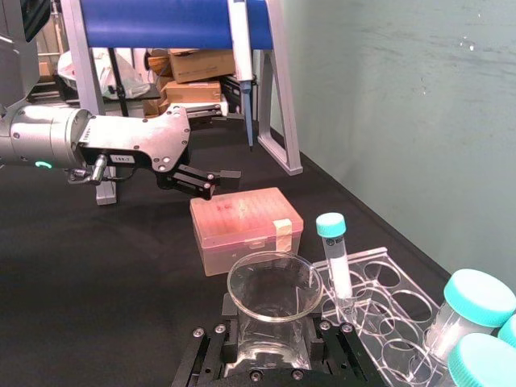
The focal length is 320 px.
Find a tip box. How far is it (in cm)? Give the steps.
Location: (246, 229)
Edge pixels: (196, 238), (301, 217)
Size in pixels = √((301 - 196)² + (238 - 217)²) = 107 px
Real size ≈ 12.0 cm
Depth = focal length × real size / size in pixels = 320 × 12.0 / 107 = 35.9 cm
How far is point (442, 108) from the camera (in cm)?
72.8
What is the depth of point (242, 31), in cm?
43.9
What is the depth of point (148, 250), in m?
0.381
